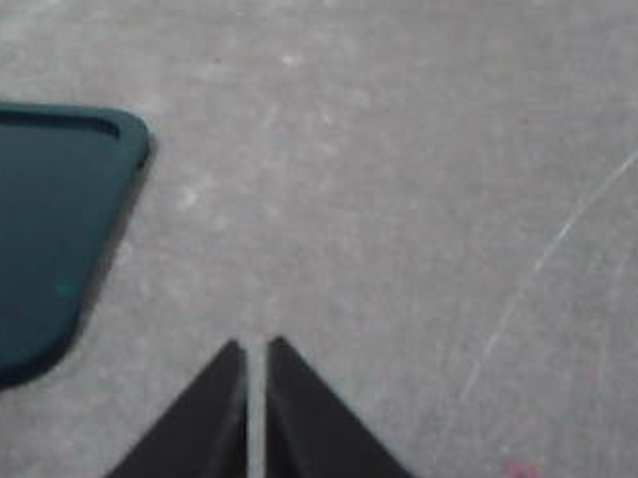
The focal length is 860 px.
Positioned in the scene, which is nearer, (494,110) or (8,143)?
(8,143)

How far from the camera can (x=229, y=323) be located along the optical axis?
29.8cm

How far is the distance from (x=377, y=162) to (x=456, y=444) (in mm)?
151

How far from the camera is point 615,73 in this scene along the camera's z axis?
1.522 feet

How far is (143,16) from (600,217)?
0.276m

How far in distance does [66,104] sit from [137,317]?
0.153m

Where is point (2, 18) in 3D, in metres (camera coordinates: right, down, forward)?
(-0.180, -0.125, 0.474)

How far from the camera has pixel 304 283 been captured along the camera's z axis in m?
0.317

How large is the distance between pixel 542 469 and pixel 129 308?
0.141 m

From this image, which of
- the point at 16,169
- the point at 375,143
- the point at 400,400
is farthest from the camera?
the point at 375,143

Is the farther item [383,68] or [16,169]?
[383,68]

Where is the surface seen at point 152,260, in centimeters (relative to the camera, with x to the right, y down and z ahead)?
(-6.2, 0.8, 32.0)

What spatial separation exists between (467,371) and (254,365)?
69 mm

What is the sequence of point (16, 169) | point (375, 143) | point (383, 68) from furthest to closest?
point (383, 68) → point (375, 143) → point (16, 169)

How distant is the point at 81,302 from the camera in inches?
11.61

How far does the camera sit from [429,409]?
27.5 centimetres

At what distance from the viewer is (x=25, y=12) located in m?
0.482

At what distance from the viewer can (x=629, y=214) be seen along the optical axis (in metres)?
0.365

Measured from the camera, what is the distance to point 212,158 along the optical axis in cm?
37.6

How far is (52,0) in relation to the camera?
49.7 cm

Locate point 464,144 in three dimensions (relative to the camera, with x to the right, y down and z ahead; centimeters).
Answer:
(6.6, -4.3, 39.8)

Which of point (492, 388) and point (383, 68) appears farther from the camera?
point (383, 68)

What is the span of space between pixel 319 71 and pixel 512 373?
211mm
